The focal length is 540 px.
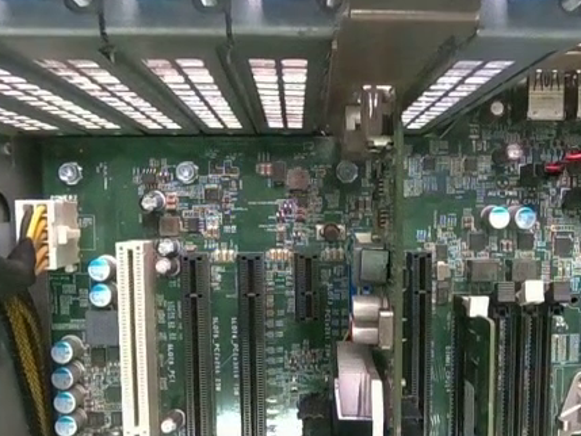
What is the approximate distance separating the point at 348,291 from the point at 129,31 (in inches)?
5.07

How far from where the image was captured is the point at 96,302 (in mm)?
190

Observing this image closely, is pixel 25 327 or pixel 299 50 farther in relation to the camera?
pixel 25 327

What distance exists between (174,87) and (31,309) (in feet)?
0.326

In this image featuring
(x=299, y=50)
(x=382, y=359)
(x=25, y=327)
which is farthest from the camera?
(x=25, y=327)

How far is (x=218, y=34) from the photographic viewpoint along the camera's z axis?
92 millimetres

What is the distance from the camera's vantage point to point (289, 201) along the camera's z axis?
0.197 m

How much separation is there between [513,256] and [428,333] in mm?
44

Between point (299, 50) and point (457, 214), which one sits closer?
point (299, 50)

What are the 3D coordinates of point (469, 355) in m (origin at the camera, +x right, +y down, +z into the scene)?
(0.063, 0.049, 0.182)

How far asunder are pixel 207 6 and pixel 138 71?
0.099ft

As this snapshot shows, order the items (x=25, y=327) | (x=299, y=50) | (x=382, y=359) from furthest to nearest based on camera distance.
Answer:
(x=25, y=327), (x=382, y=359), (x=299, y=50)

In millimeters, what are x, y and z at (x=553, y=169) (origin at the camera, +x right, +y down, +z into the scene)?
(89, -16, 176)

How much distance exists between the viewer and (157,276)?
0.644 feet

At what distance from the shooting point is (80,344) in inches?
7.71

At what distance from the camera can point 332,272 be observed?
0.197m

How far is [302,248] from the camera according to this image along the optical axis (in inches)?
7.77

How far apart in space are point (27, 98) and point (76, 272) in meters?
0.077

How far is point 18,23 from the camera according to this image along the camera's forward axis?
90mm

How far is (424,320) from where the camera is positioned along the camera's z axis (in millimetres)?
191

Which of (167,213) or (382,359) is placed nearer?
(382,359)

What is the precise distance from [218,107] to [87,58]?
0.051 m

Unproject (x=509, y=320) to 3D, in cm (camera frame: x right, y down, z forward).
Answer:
(8.1, 3.8, 19.0)
